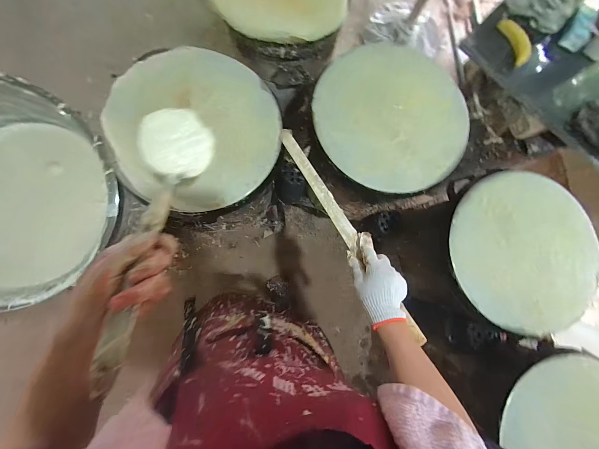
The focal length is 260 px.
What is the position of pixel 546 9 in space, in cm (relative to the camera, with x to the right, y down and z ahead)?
(69.1, -60.3, 72.8)

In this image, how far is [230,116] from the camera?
62.1 centimetres

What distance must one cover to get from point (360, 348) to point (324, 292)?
0.324 meters

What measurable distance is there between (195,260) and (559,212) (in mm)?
1372

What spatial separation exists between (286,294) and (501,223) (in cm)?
93.2

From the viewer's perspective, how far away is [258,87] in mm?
632

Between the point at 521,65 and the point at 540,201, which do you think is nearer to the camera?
the point at 540,201

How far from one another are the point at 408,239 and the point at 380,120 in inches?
19.25

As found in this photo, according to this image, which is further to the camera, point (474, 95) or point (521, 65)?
point (474, 95)

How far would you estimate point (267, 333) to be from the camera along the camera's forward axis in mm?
450

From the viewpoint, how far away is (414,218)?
932 millimetres

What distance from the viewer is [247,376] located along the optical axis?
28.8 cm

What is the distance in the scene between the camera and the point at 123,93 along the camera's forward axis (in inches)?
22.86

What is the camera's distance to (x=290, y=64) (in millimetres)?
814

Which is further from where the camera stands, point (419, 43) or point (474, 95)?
point (419, 43)

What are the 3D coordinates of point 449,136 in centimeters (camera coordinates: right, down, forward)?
(36.7, -21.4, 63.4)

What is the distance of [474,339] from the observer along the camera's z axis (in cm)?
76.7

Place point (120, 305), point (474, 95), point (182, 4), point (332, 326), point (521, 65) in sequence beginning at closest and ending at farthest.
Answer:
point (120, 305) < point (521, 65) < point (474, 95) < point (332, 326) < point (182, 4)

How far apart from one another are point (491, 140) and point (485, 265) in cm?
45.3

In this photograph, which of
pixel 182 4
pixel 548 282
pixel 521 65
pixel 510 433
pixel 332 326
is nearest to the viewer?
pixel 510 433

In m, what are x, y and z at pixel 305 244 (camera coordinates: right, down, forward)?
(0.031, 0.110, 1.409)

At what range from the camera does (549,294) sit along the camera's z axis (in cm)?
63.5

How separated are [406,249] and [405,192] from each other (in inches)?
15.78
